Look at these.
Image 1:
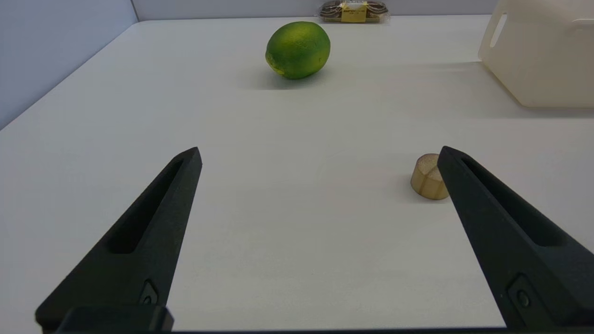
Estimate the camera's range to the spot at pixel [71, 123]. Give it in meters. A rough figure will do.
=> 0.33
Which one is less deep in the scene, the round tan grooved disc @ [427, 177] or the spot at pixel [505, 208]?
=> spot at pixel [505, 208]
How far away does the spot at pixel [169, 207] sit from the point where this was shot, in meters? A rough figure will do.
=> 0.09
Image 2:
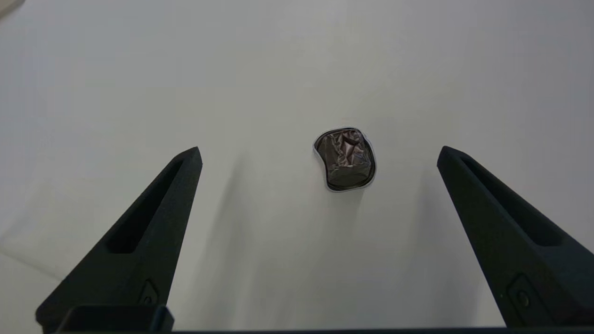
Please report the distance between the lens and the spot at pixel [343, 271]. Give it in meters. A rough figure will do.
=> 0.15
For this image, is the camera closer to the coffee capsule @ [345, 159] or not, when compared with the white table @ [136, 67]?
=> yes
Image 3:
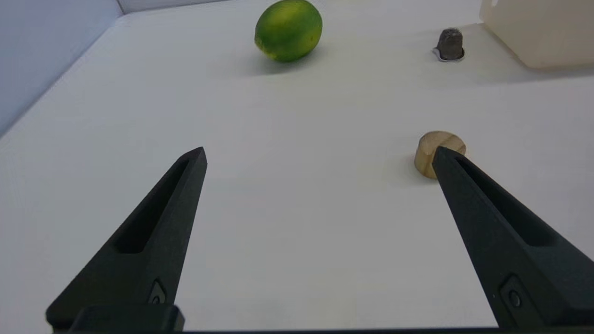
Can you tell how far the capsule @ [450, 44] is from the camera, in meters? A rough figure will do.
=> 0.33
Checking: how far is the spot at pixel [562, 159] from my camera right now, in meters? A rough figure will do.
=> 0.22
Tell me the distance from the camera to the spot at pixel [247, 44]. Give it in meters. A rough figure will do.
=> 0.42
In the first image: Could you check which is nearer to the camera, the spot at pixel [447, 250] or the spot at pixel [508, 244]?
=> spot at pixel [508, 244]
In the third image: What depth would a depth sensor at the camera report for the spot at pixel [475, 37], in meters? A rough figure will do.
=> 0.37
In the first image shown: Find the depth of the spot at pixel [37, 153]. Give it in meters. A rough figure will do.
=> 0.29
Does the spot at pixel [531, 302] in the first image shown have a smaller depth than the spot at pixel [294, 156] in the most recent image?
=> yes
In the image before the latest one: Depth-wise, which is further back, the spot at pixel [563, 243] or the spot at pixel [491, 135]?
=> spot at pixel [491, 135]
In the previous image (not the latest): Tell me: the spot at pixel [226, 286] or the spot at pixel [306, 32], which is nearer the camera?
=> spot at pixel [226, 286]
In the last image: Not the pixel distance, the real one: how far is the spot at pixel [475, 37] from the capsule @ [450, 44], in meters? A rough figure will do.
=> 0.07
